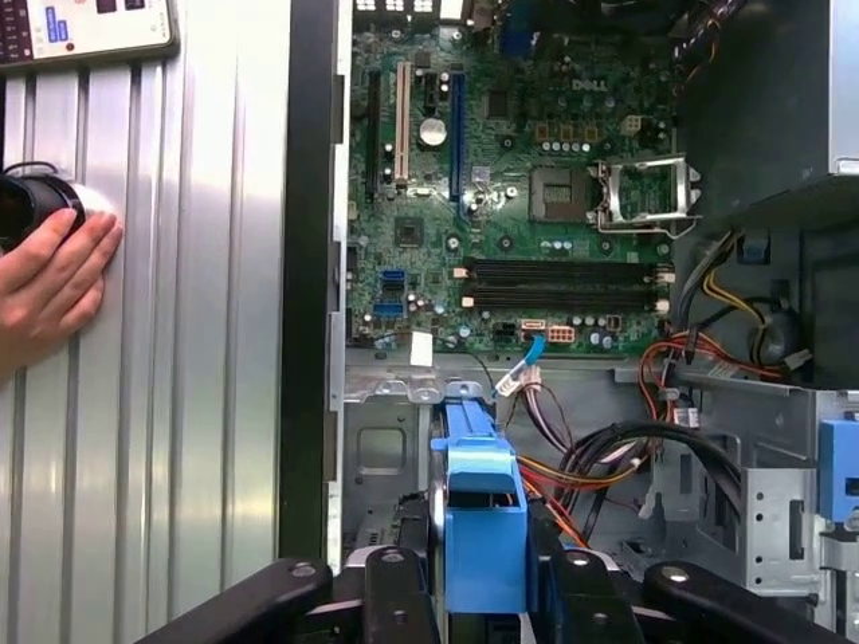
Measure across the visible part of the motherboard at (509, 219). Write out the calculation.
Physical span ≈ 24.0 cm
Edge pixels: (507, 349), (514, 34)
Apparent span = sqrt((514 - 507)^2 + (349 - 34)^2) = 315 px
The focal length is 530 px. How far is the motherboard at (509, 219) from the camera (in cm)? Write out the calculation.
Depth = focal length * physical span / apparent span = 530 * 24.0 / 315 = 40.4 cm
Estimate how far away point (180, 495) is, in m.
0.41
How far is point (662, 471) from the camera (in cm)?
36.0
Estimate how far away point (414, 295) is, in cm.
40.1
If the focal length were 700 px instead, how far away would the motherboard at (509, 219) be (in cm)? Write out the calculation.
Depth = focal length * physical span / apparent span = 700 * 24.0 / 315 = 53.3 cm
